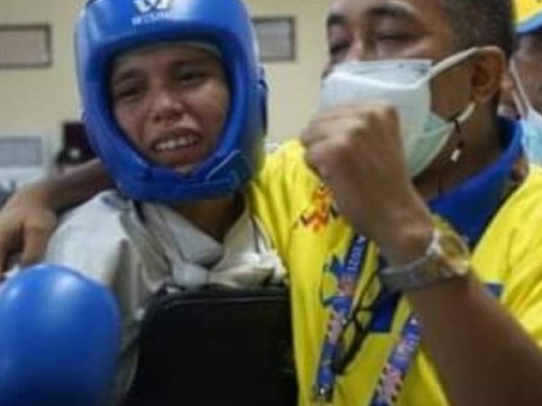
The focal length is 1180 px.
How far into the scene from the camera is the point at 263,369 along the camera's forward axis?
1.34m

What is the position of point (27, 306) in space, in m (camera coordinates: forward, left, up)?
(1.10, 0.23, -0.10)

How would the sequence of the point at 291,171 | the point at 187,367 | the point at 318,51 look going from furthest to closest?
the point at 318,51, the point at 291,171, the point at 187,367

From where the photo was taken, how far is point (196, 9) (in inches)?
54.4

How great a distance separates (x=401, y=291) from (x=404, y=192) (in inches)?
3.7

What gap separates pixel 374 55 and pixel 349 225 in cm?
21

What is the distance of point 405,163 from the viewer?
1140 mm

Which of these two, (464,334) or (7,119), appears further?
(7,119)

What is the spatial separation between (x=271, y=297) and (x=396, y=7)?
1.20 ft

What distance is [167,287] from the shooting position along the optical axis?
1349mm

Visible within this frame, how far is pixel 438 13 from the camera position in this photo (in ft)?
4.54

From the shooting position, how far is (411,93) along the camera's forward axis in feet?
4.38

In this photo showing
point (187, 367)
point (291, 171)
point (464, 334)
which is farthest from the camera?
point (291, 171)

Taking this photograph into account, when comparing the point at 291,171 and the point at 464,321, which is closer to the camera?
the point at 464,321

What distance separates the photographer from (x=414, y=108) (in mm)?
1339

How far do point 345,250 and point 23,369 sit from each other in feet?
1.46

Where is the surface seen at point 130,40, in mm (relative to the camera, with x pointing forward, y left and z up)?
(1380, 164, 190)

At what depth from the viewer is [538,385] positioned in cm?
107

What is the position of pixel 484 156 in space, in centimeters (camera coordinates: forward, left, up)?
(142, -26, 6)

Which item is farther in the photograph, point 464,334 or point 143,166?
point 143,166

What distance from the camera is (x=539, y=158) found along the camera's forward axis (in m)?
2.28

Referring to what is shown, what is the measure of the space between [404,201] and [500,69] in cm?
39

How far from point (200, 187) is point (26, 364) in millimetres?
373
